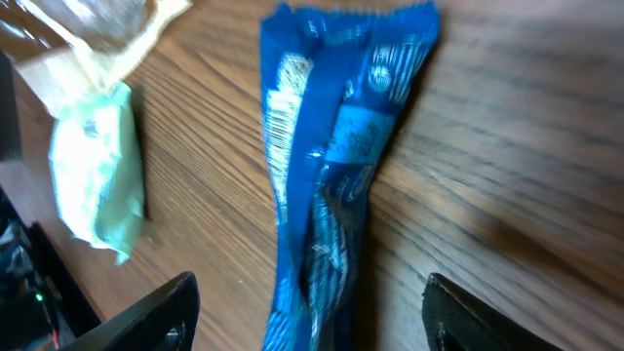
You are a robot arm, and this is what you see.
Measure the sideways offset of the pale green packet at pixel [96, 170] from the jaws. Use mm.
Left by 150 millimetres
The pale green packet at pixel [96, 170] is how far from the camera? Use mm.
219 millimetres
